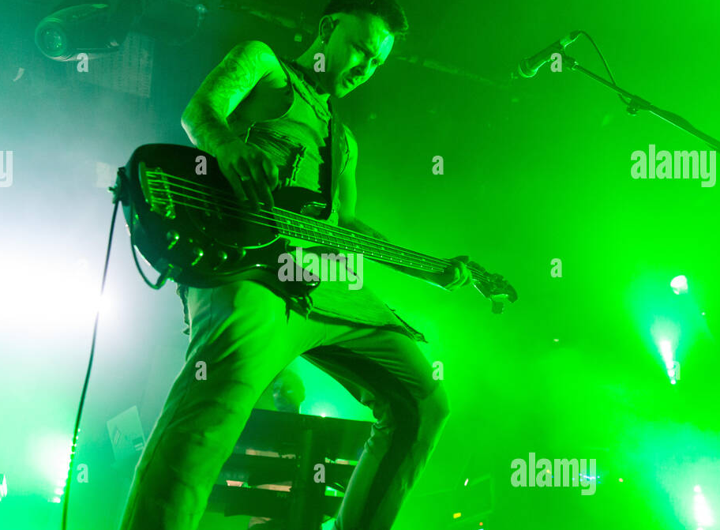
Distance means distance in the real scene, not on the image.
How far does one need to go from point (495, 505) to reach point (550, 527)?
771 mm

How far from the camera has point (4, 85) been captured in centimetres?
509

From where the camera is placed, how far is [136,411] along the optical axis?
6.59m

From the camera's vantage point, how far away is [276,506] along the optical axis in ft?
8.82

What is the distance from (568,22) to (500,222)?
7.47 feet

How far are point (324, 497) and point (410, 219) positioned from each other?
4.75 metres

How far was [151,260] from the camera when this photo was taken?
1.53 meters

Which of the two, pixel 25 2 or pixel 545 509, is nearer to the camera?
pixel 25 2

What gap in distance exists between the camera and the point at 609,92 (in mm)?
5422

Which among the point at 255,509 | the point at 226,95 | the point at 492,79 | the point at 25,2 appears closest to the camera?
the point at 226,95

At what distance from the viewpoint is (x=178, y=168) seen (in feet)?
5.30

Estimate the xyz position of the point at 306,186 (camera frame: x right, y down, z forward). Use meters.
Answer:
(-0.21, -0.30, 2.07)

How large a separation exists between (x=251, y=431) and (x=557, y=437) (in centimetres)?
527

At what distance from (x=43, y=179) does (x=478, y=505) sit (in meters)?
6.00

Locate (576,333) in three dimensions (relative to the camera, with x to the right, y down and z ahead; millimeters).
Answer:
(2851, 929, 7222)

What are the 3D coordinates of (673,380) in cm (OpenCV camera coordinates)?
(426, 160, 751)

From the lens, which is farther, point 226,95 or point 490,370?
point 490,370

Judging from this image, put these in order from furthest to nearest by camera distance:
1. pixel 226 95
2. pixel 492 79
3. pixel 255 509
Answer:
pixel 492 79 > pixel 255 509 > pixel 226 95

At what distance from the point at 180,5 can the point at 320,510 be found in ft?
15.0

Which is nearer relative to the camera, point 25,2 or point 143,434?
point 25,2

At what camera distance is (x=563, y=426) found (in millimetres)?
6832

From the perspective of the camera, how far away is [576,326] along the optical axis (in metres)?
7.16

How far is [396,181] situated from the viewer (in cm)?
654
